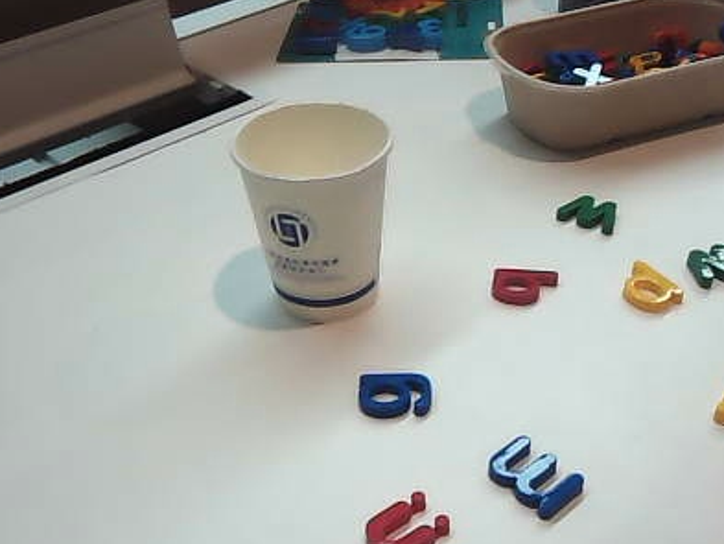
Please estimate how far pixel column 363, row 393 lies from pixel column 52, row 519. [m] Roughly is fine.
about 0.13 meters

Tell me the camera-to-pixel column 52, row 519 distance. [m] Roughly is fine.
about 0.32 meters

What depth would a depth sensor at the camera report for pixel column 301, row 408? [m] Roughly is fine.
about 0.36 meters

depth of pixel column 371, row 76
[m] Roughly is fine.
about 0.64 meters

